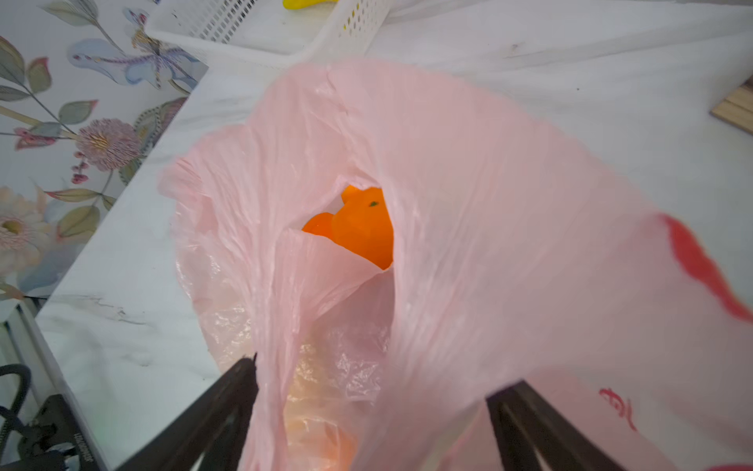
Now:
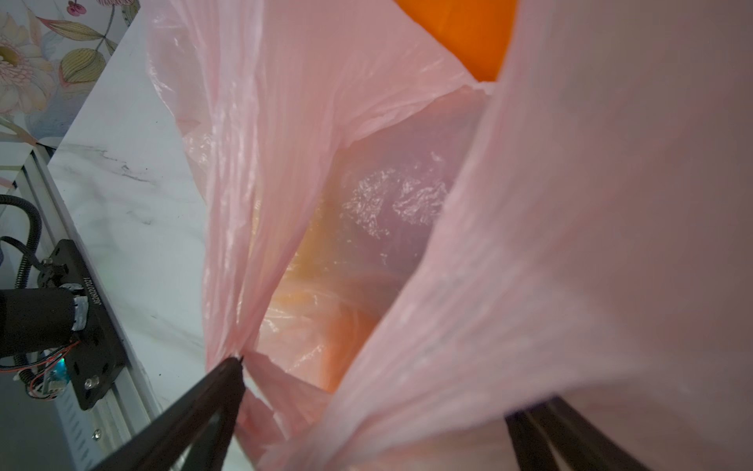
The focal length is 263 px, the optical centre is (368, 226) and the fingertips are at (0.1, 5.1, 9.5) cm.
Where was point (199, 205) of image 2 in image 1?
[199, 344]
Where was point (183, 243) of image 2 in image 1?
[182, 380]
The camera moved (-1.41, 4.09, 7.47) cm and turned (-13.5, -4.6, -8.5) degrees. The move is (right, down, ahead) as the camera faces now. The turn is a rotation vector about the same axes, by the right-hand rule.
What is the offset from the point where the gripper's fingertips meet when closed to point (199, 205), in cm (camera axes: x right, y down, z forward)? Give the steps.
Same point in image 1: (199, 344)
Lens distortion: small, but non-square pixels can throw off triangulation
Depth ≈ 27.5 cm
Right of the camera ≈ -17.6 cm
Down from the camera ≈ -2.0 cm
From the fingertips = (right, down, depth) - fingertips = (-17.6, -2.0, 27.5) - (0.1, 5.1, 9.5) = (-17.7, -7.1, 18.0) cm
Between the fingers? no
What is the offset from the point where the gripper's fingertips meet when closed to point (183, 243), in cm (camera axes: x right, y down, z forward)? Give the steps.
Same point in image 1: (182, 380)
Lens distortion: small, but non-square pixels can throw off triangulation
Depth ≈ 27.5 cm
Right of the camera = (x - centre x) * depth / focal length = (183 - 368) * 27.5 / 263 = -19.3 cm
Down from the camera = (y - centre y) * depth / focal length = (243 - 226) * 27.5 / 263 = 1.8 cm
From the fingertips = (right, down, depth) - fingertips = (-19.3, 1.8, 27.5) - (0.1, 5.1, 9.5) = (-19.4, -3.3, 18.0) cm
Between the fingers? no
